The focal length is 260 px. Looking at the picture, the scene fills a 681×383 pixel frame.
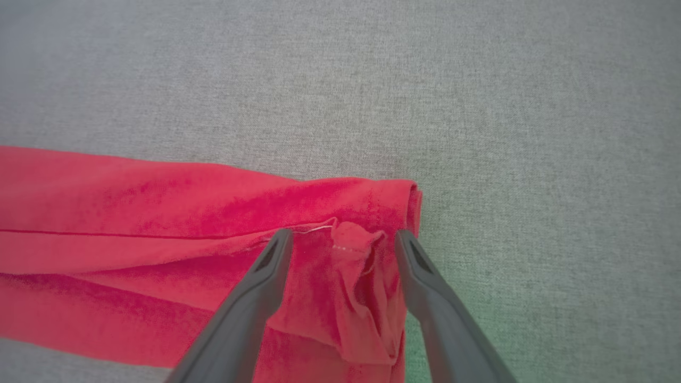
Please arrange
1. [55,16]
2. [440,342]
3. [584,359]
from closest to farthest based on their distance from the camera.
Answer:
1. [440,342]
2. [584,359]
3. [55,16]

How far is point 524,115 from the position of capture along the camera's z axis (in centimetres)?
14.9

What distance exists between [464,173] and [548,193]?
0.04 metres

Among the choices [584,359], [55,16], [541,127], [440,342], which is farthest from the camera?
[55,16]

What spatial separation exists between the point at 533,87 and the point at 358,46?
0.11m

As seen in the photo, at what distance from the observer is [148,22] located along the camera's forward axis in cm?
20.9

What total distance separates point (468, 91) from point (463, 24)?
0.06 m

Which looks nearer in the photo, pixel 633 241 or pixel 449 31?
pixel 633 241

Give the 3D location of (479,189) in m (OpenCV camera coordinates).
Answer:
(0.073, -0.001, 0.135)

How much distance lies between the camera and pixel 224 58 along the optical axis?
7.16 inches

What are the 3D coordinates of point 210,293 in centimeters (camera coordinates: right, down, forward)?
(-5.9, 4.7, 12.1)

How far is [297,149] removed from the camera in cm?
15.0

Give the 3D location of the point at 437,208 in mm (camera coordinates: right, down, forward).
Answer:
(50, 9, 134)

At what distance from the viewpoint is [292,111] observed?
0.524 feet

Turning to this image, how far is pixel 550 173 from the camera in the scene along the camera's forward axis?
0.14 meters

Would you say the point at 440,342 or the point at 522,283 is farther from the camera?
the point at 522,283

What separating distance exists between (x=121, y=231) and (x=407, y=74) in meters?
0.19

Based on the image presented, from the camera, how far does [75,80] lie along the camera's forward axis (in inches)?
7.49

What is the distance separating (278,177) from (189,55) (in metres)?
0.13

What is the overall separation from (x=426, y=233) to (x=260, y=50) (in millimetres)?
163

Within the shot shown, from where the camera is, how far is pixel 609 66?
160 millimetres

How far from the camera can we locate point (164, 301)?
4.92 inches
